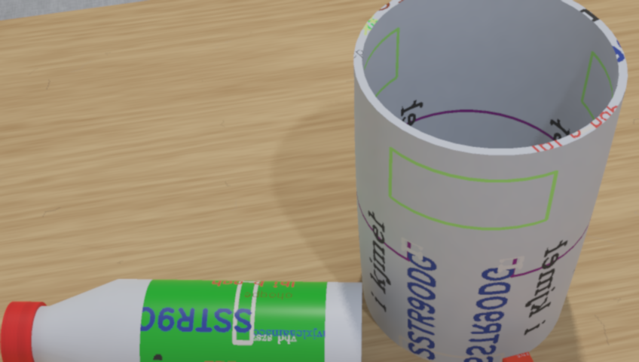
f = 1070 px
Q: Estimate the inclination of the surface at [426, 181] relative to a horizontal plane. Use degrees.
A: 89 deg.
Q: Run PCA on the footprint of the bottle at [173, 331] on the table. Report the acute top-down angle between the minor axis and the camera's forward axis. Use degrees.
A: 2 deg.
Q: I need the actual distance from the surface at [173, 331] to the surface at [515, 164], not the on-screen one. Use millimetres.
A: 160mm.
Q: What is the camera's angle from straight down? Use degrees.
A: 43 deg.
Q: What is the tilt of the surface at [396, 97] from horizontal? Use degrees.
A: 89 deg.
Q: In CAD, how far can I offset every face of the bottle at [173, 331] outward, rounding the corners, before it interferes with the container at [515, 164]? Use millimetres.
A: 6mm.
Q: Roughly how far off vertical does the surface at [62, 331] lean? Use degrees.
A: 55 deg.
